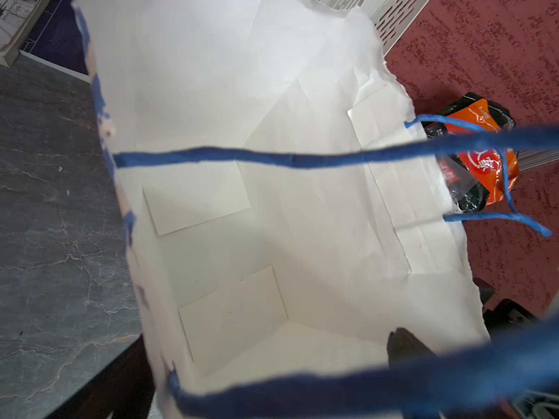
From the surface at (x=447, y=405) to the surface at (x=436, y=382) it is 0.6 centimeters.
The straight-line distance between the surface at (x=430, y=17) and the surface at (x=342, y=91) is 38.9 centimeters.
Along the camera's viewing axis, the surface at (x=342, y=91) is 20.2 centimeters out.
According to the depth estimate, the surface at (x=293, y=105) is 22.4 centimeters from the camera.
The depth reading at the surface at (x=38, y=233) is 25.8 centimeters.
